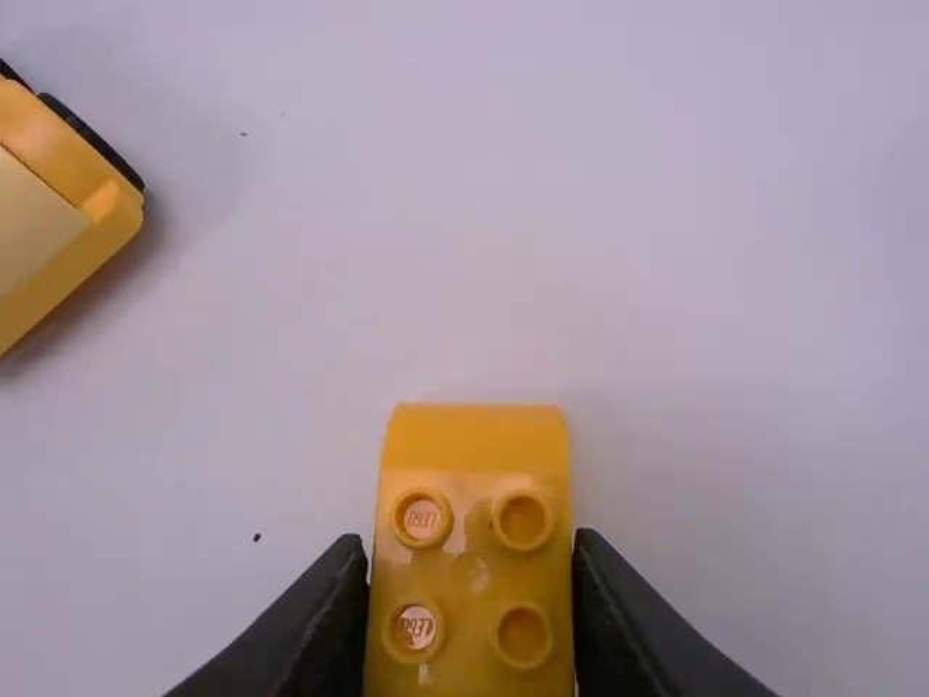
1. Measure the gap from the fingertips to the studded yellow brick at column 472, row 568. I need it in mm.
approximately 9 mm
